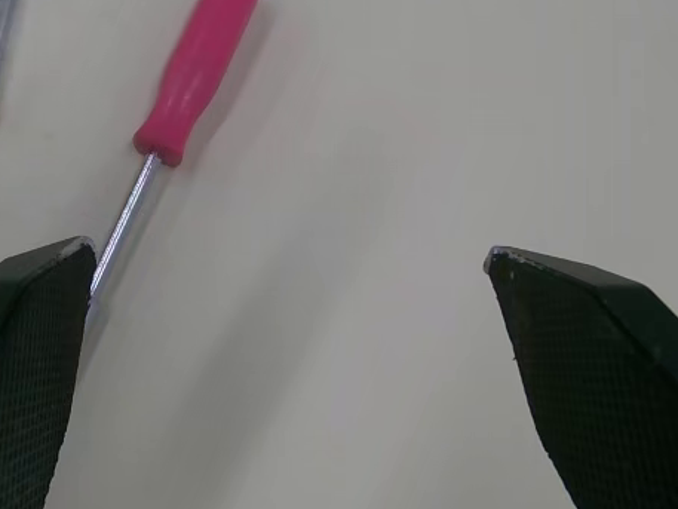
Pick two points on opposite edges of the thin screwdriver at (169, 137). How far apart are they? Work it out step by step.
True size ~ 1.5 cm
Edges: (143, 125), (185, 145)
Size in pixels = sqrt((185 - 143)**2 + (145 - 125)**2) = 47 px
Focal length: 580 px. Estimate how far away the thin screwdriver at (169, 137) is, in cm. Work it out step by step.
Depth = focal length * true size / size in pixels = 580 * 1.5 / 47 = 18.5 cm
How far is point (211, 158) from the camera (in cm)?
21.2
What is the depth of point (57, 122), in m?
0.202
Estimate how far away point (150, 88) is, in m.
0.215
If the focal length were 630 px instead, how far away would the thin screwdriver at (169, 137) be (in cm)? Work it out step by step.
Depth = focal length * true size / size in pixels = 630 * 1.5 / 47 = 20.1 cm
